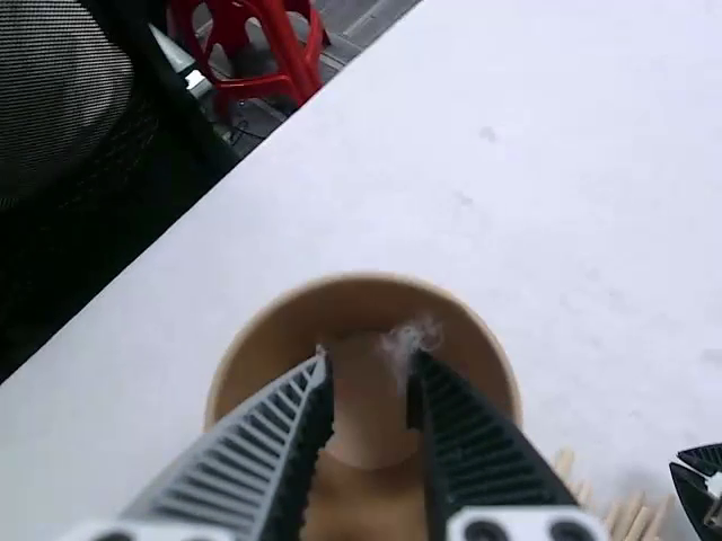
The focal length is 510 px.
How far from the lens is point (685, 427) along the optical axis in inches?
11.78

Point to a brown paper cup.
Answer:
(361, 327)

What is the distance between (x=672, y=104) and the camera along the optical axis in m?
0.384

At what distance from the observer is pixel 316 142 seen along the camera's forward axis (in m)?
0.429

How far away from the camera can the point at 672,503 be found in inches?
11.17

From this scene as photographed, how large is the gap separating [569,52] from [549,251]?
7.17 inches

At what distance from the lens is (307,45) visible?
1.296m

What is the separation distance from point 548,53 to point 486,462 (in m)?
0.416

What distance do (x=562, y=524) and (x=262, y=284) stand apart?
33.0cm

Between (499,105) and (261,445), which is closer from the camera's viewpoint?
(261,445)

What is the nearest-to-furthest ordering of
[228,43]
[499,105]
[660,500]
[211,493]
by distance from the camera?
[211,493], [660,500], [499,105], [228,43]

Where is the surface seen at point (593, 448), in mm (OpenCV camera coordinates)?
(139, 105, 304)

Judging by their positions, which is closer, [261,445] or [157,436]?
[261,445]

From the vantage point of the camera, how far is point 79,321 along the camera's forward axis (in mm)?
402

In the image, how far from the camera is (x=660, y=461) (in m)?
0.295

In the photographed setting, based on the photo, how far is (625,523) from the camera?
0.284 meters

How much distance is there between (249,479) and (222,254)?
0.329 m

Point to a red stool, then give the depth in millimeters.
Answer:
(254, 46), 1461 millimeters

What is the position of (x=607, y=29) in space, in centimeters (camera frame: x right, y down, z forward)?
(20.4, -20.0, 42.2)
